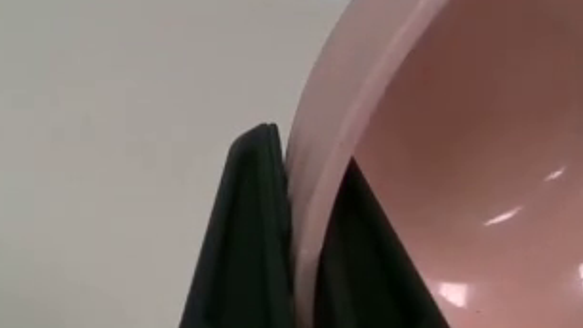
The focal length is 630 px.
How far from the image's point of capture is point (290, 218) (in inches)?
3.95

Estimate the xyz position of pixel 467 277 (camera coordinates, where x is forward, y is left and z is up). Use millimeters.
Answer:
(168, -46, -30)

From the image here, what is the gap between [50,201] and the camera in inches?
15.25

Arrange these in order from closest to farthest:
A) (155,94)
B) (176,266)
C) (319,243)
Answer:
(319,243) → (176,266) → (155,94)

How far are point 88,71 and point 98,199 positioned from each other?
14.0 cm

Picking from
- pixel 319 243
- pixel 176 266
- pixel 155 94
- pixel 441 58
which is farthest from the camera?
pixel 155 94

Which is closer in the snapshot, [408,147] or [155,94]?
[408,147]

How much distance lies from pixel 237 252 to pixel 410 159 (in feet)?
0.232

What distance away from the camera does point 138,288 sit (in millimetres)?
355

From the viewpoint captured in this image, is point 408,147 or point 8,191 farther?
point 8,191

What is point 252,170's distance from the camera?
0.354 feet

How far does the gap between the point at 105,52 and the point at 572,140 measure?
0.425m

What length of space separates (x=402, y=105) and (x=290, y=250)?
61mm

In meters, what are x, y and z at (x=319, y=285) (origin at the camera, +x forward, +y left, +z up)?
(0.093, -0.004, -0.018)

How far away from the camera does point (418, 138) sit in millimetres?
151

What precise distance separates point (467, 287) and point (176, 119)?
337 millimetres

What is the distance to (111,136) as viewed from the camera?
44.4cm

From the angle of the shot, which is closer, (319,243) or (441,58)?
(319,243)

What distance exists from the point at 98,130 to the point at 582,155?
350mm

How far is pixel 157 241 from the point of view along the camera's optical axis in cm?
38.2

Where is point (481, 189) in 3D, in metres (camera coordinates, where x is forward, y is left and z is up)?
(0.165, -0.048, -0.007)

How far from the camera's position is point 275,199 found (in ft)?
0.332

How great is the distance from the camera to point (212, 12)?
0.595 m
